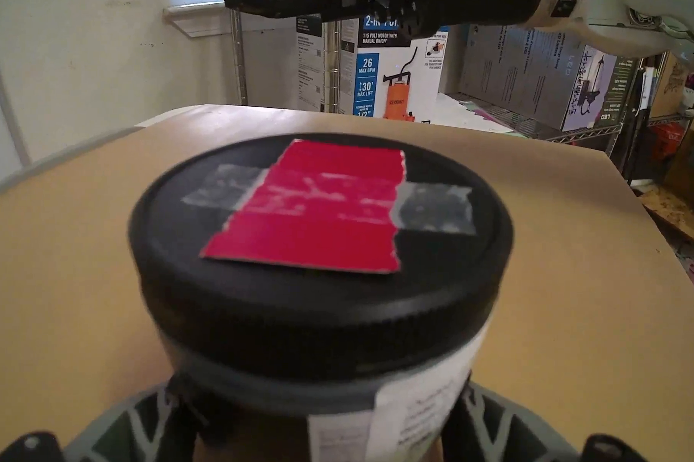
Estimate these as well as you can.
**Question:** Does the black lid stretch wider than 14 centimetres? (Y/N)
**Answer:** N

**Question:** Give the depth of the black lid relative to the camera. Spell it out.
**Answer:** five centimetres

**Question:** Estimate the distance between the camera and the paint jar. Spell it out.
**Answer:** five centimetres

